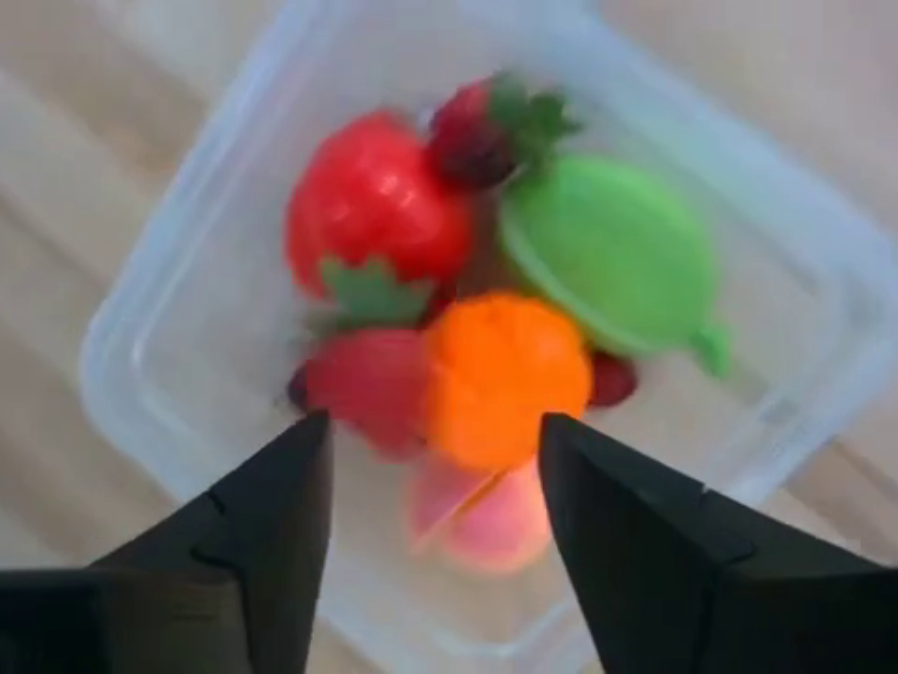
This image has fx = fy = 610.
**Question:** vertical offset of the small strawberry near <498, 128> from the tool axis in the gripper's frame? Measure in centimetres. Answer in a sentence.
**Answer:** You'd move 5.0 centimeters up.

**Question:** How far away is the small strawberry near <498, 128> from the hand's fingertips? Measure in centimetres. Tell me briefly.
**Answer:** approx 9.2 centimeters

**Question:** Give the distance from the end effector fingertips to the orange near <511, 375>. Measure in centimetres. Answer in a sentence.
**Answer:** It's 5.5 centimeters.

